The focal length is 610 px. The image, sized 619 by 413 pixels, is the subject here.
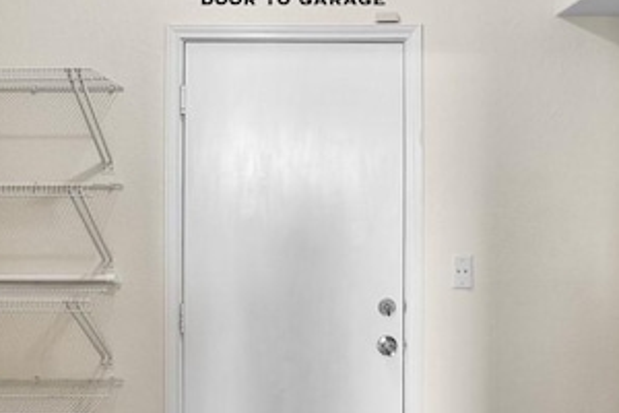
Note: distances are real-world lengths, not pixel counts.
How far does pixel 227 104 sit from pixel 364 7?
1.90 feet

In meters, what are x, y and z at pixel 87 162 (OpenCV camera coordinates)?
(-0.77, -0.16, 2.11)

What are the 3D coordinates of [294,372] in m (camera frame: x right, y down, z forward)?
(-0.06, 0.57, 2.16)

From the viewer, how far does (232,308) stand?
2.14 metres

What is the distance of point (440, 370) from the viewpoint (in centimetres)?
216

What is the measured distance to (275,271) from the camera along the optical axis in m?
2.15

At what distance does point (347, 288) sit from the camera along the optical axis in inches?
84.7

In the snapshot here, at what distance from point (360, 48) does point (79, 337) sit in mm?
1395

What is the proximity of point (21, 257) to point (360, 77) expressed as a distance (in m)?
1.33

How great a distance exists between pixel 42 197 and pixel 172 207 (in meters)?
0.45

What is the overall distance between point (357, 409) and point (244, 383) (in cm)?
40

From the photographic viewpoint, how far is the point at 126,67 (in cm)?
211

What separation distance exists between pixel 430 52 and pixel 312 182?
61 centimetres

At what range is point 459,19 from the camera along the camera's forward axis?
2.12 m

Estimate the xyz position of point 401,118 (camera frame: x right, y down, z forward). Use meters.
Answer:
(0.32, -0.31, 2.14)

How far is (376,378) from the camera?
7.09 feet

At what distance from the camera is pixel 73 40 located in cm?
210

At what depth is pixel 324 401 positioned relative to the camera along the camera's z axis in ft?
7.09
